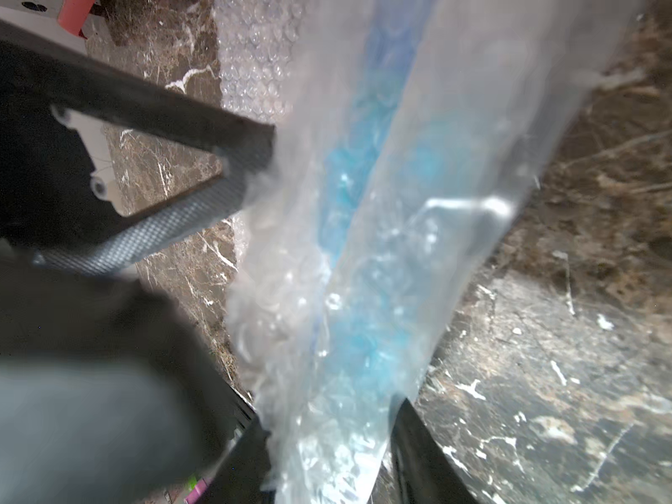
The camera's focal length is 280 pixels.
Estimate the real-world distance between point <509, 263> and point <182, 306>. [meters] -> roughly 0.441 meters
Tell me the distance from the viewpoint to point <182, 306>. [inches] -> 16.9 inches.
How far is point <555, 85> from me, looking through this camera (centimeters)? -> The camera is 9.9 centimeters from point <555, 85>.
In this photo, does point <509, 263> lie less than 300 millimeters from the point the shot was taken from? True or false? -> True.
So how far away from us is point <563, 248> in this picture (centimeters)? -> Approximately 10.9 centimeters.
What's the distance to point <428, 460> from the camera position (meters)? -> 0.067 meters, roughly.
